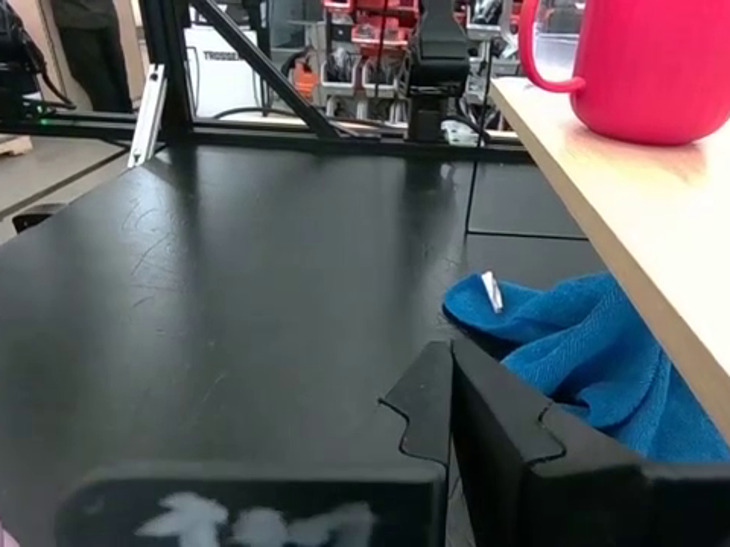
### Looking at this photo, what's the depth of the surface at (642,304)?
roughly 13.7 centimeters

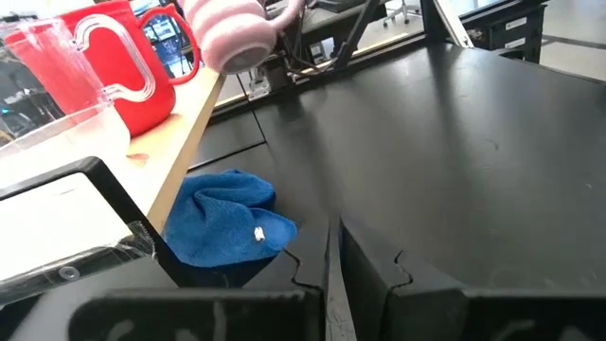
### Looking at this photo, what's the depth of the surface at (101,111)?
roughly 16.0 centimeters

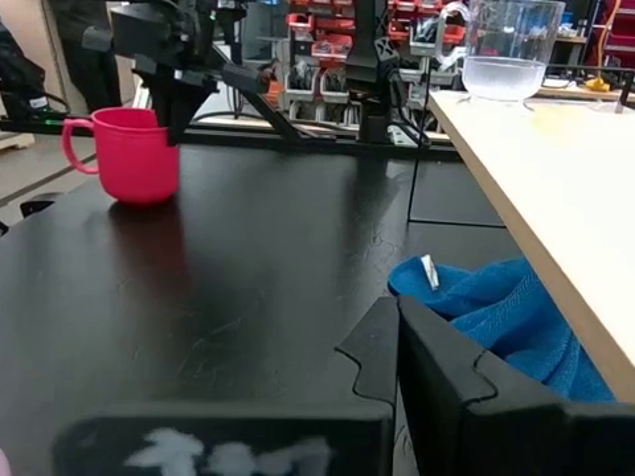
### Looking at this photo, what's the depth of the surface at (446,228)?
roughly 49.5 centimeters

